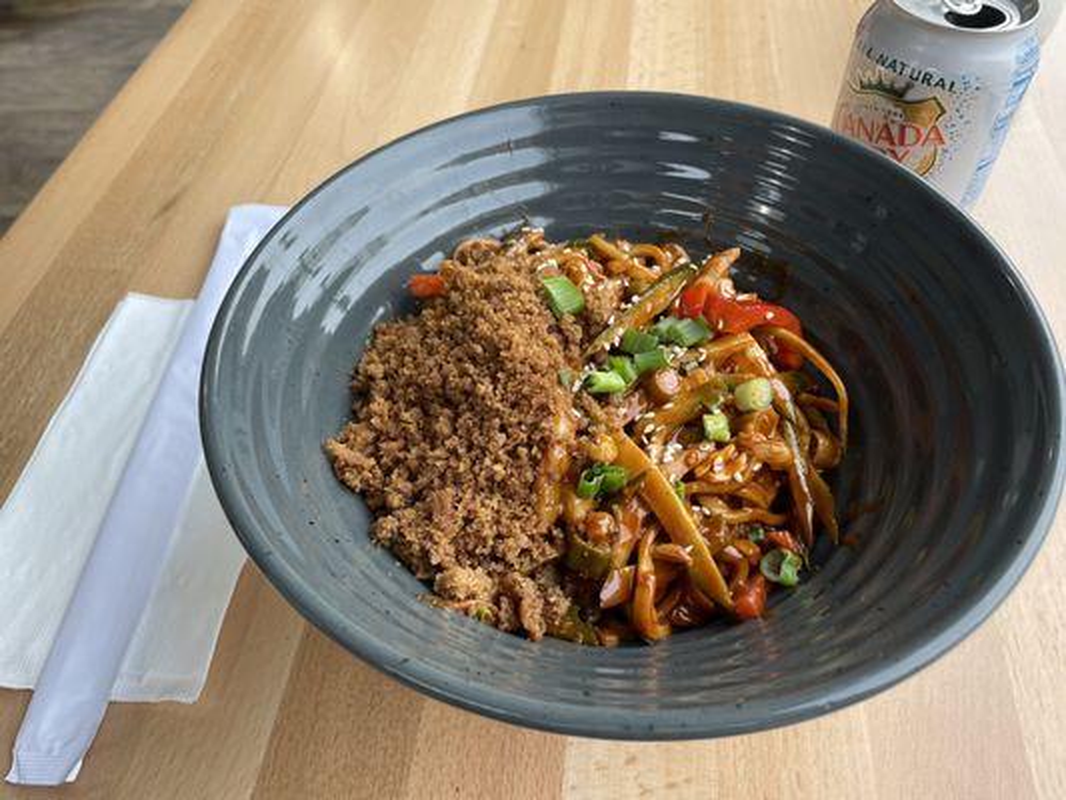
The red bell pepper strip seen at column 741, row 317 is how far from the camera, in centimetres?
About 35.2 centimetres.
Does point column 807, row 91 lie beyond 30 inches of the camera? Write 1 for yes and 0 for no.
0
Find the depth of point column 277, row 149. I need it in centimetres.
About 46.2 centimetres.
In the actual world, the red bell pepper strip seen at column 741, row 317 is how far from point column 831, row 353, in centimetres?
About 2.6 centimetres.
